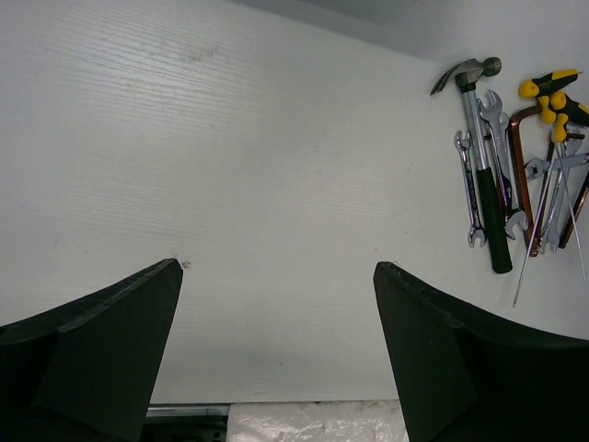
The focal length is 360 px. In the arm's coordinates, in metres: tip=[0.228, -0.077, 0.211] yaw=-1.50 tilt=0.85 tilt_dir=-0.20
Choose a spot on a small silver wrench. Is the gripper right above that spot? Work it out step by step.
Small silver wrench: pixel (477, 232)
Where the gripper would land: (224, 228)
Error right in the image ≈ 0.287 m
Error up in the image ≈ -0.009 m
Image right, in the arm's axes = (cos(yaw), sin(yaw)) = (cos(-1.50), sin(-1.50)) = (0.071, -0.997)
Image up, in the arm's axes = (-sin(yaw), cos(yaw)) = (0.997, 0.071)
Move = error right × image right + error up × image up = 0.287 × (0.071, -0.997) + (-0.009) × (0.997, 0.071) = (0.011, -0.287) m
Target = tip + move = (0.228, -0.077) + (0.011, -0.287) = (0.239, -0.364) m
Length of the move = √(0.011² + (-0.287)²) = 0.287 m
Lined up (within 0.02 m)? 0.287 ≥ 0.02, so no
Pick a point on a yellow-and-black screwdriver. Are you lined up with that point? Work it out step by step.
Yellow-and-black screwdriver: pixel (537, 87)
Where the gripper would land: (224, 228)
Error right in the image ≈ 0.347 m
Error up in the image ≈ 0.155 m
Image right, in the arm's axes = (cos(yaw), sin(yaw)) = (cos(-1.50), sin(-1.50)) = (0.071, -0.997)
Image up, in the arm's axes = (-sin(yaw), cos(yaw)) = (0.997, 0.071)
Move = error right × image right + error up × image up = 0.347 × (0.071, -0.997) + 0.155 × (0.997, 0.071) = (0.179, -0.335) m
Target = tip + move = (0.228, -0.077) + (0.179, -0.335) = (0.407, -0.412) m
Length of the move = √(0.179² + (-0.335)²) = 0.380 m
Lined up (within 0.02 m)? 0.380 ≥ 0.02, so no
